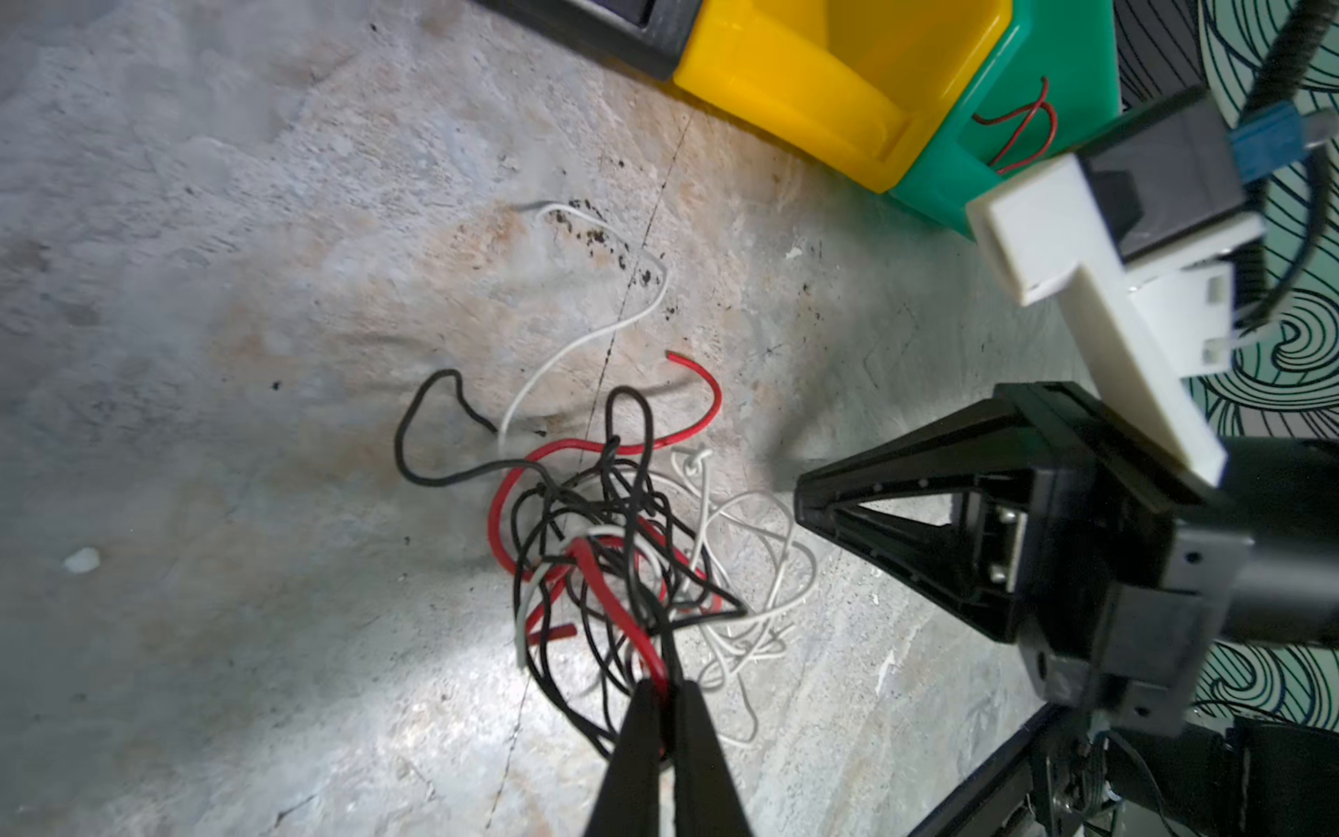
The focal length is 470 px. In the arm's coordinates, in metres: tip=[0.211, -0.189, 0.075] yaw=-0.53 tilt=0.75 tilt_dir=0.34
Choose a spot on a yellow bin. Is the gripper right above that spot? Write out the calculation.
Yellow bin: pixel (848, 77)
Going straight down, the gripper lands at: (550, 619)
Offset right in the image ~ 0.099 m
Offset up in the image ~ 0.182 m
Image right, in the arm's axes = (cos(yaw), sin(yaw)) = (cos(-0.53), sin(-0.53)) = (0.863, -0.506)
Image up, in the arm's axes = (-sin(yaw), cos(yaw)) = (0.506, 0.863)
Move = offset right * image right + offset up * image up = 0.099 * (0.863, -0.506) + 0.182 * (0.506, 0.863) = (0.178, 0.107) m
Target = tip + move = (0.211, -0.189) + (0.178, 0.107) = (0.389, -0.082) m
Distance to move = sqrt(0.178**2 + 0.107**2) = 0.208 m
Lined up (within 0.02 m)? 0.208 >= 0.02, so no
